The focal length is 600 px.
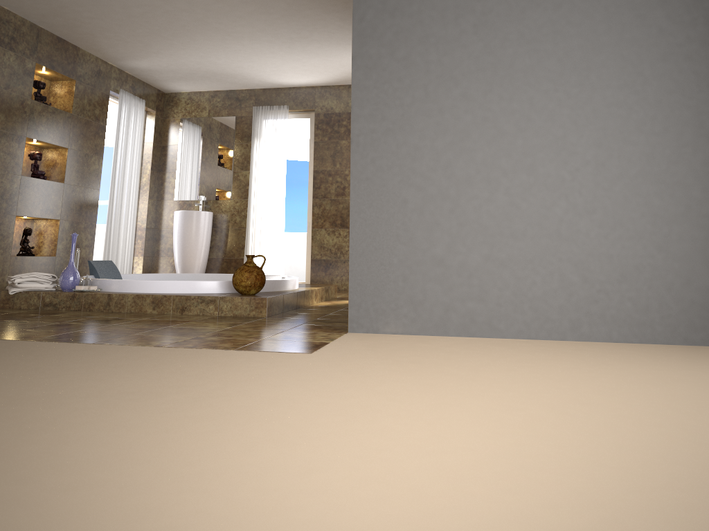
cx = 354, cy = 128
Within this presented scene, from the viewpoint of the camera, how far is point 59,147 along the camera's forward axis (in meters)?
6.00

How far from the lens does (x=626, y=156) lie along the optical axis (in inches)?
120

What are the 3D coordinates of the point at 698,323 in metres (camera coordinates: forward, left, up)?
(2.83, -1.63, -0.92)

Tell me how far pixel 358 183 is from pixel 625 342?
5.02 ft

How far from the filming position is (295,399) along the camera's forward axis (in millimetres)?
1669

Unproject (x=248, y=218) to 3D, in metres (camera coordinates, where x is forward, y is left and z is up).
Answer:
(7.33, 1.30, -1.11)

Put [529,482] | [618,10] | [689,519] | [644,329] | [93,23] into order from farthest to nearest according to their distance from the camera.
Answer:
[93,23] → [618,10] → [644,329] → [529,482] → [689,519]

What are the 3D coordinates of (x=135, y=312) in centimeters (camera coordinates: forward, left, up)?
(404, 148, -125)

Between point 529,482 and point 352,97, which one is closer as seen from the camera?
point 529,482

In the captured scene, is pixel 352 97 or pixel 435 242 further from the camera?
pixel 352 97

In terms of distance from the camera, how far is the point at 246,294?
4.09 meters

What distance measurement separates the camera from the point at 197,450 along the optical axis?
1.22 m

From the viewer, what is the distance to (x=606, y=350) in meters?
2.62

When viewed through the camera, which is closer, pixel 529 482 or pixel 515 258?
pixel 529 482

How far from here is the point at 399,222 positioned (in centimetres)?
321

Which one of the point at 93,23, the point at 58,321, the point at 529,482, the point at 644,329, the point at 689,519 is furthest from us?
the point at 93,23

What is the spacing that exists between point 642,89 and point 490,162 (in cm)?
86

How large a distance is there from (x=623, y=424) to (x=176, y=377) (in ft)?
4.38

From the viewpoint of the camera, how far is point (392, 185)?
3253 millimetres

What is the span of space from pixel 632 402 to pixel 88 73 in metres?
6.10

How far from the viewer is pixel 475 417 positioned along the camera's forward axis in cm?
150

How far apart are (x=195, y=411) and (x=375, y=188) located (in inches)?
73.1

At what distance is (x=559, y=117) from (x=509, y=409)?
6.19 ft
